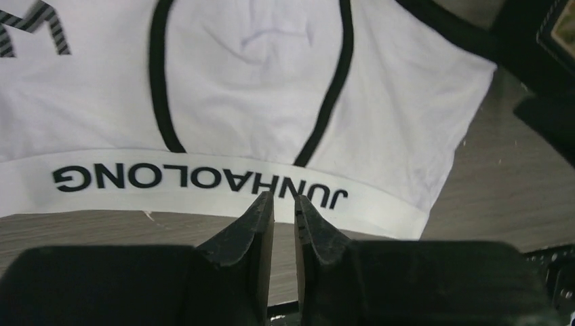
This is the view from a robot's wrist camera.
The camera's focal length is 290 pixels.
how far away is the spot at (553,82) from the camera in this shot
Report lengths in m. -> Approx. 0.239m.
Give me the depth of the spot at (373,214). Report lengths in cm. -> Approx. 25.4cm.
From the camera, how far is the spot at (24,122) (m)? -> Approx. 0.174m.
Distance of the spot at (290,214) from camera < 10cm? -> No.
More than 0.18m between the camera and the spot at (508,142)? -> Yes.
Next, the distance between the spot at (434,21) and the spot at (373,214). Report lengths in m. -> Approx. 0.161m.
